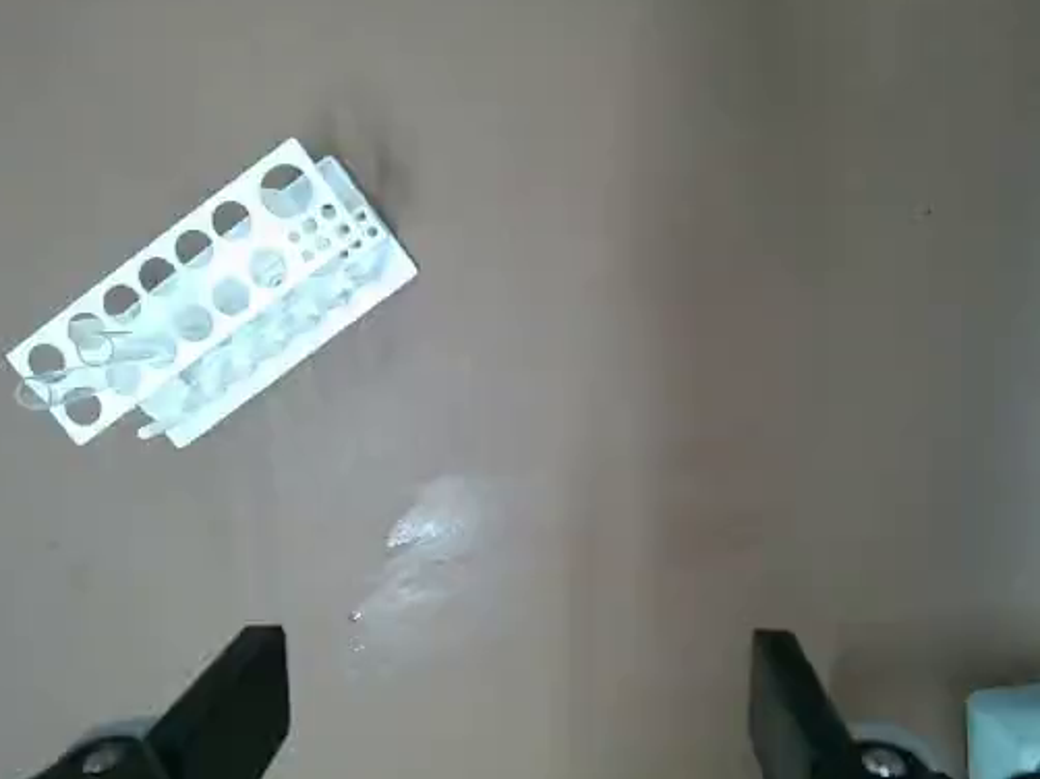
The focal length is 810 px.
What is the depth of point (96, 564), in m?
0.604
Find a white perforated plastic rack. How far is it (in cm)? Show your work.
Location: (284, 255)
Edges: (61, 424), (363, 199)
Apparent size = √((363 - 61)² + (424 - 199)²) = 377 px
Physical size ≈ 23.7 cm
Depth = focal length · physical size / apparent size = 810 · 23.7 / 377 = 50.9 cm
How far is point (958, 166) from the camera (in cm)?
56.3
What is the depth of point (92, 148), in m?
0.552
